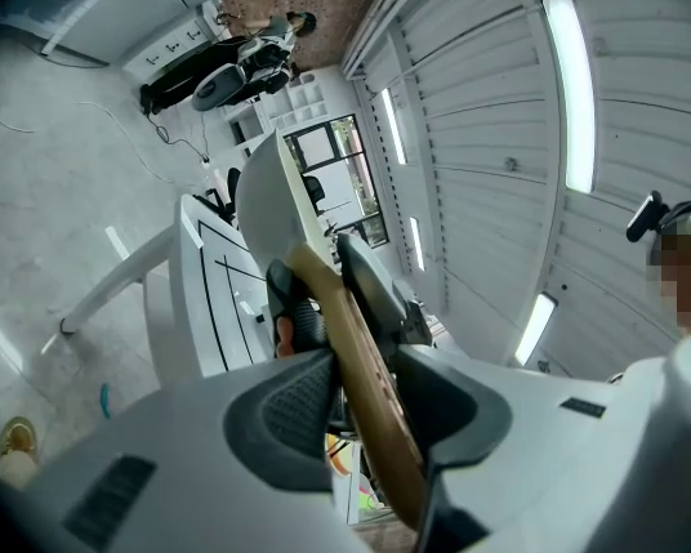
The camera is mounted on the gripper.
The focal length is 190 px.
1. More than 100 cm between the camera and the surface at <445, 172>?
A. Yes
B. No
A.
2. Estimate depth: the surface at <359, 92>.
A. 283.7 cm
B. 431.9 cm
A.
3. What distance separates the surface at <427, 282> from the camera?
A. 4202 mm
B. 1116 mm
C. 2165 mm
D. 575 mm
A.
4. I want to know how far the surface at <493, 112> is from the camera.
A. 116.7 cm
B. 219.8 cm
A.
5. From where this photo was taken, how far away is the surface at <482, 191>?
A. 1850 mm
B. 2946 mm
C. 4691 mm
A.
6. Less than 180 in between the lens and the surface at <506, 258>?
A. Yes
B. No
A.
